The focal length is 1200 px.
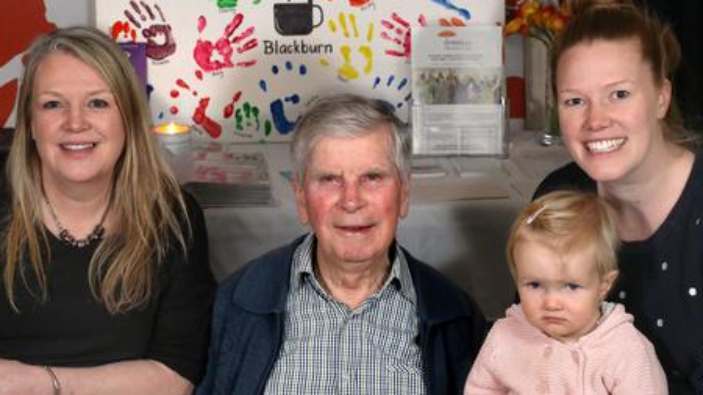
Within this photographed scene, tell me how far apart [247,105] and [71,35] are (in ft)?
3.63

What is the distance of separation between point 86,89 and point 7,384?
0.53 m

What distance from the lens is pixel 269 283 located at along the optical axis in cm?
210

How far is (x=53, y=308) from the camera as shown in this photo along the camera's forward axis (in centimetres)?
212

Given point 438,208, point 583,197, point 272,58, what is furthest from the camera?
point 272,58

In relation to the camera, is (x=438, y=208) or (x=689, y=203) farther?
(x=438, y=208)

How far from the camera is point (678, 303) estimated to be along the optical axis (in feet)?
6.49

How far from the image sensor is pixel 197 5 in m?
3.16

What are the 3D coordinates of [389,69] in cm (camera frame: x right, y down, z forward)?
(10, -34, 324)

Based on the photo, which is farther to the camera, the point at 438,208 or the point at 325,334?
the point at 438,208

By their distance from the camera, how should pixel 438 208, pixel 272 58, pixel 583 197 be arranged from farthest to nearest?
pixel 272 58 > pixel 438 208 > pixel 583 197

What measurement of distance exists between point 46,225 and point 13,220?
59 millimetres

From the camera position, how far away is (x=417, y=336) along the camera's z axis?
207 cm

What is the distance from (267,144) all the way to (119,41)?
48 cm

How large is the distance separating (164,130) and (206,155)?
13 centimetres

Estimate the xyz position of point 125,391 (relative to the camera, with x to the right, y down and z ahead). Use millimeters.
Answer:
(-391, 336, 2075)

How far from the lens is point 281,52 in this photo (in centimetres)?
320

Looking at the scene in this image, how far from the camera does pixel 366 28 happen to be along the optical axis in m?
3.22

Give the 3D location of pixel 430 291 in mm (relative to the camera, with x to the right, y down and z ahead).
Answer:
(135, 161, 2077)

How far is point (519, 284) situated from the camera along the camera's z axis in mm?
1856

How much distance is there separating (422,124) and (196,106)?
0.61m

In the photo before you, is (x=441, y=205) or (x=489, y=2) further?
(x=489, y=2)

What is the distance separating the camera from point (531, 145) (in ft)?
10.4
